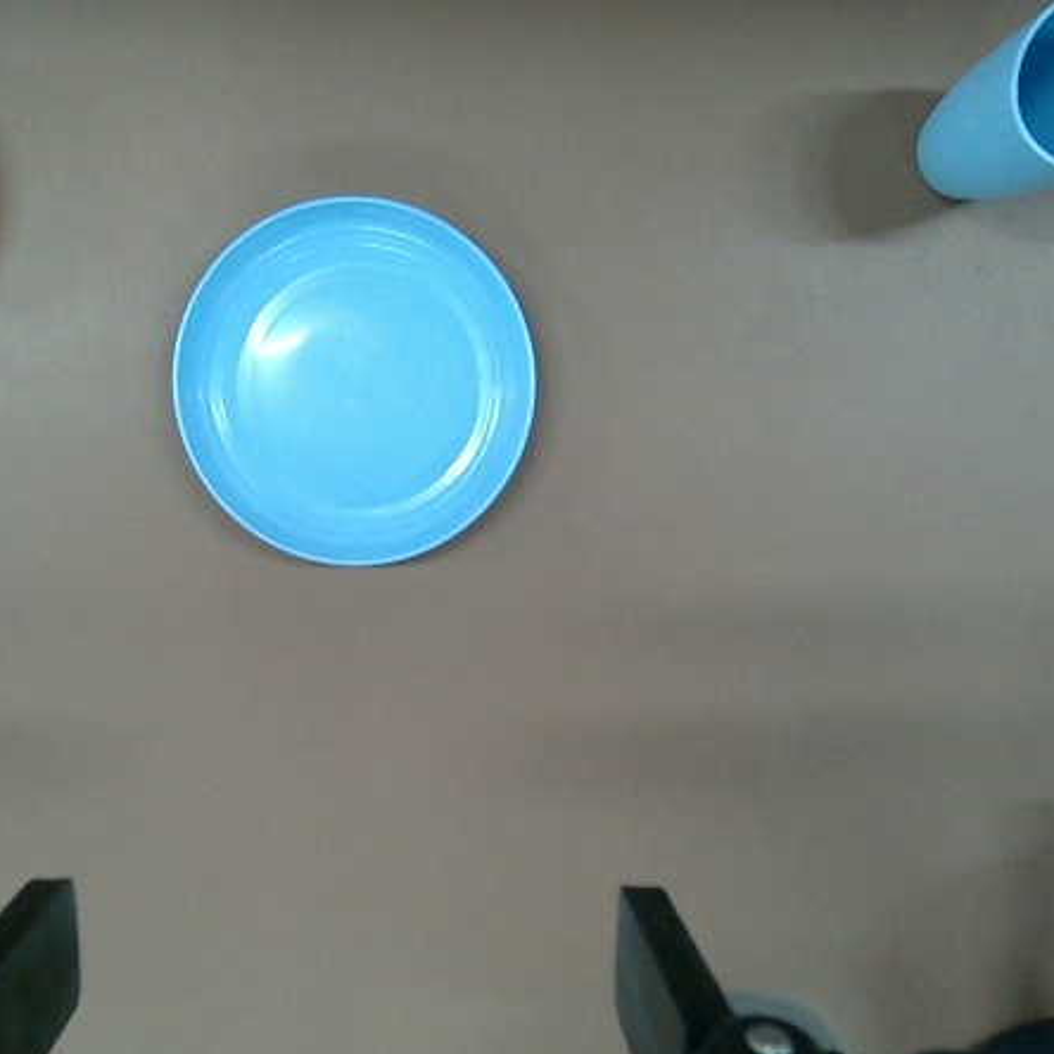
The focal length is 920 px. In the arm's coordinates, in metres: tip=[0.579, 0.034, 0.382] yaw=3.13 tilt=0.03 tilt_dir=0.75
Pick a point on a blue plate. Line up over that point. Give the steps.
Blue plate: at (354, 373)
Going straight down, the gripper lands at: (405, 586)
Offset right in the picture ≈ -0.027 m
Offset up in the picture ≈ 0.123 m
Picture right, in the arm's axes = (cos(yaw), sin(yaw)) = (cos(3.13), sin(3.13)) = (-1.000, 0.012)
Picture up, in the arm's axes = (-sin(yaw), cos(yaw)) = (-0.012, -1.000)
Move = offset right × picture right + offset up × picture up = -0.027 × (-1.000, 0.012) + 0.123 × (-0.012, -1.000) = (0.026, -0.123) m
Goal = tip + move = (0.579, 0.034) + (0.026, -0.123) = (0.605, -0.089) m
Length of the move = √(0.026² + (-0.123)²) = 0.126 m
Lined up before the move (within 0.02 m)? 0.126 ≥ 0.02, so no
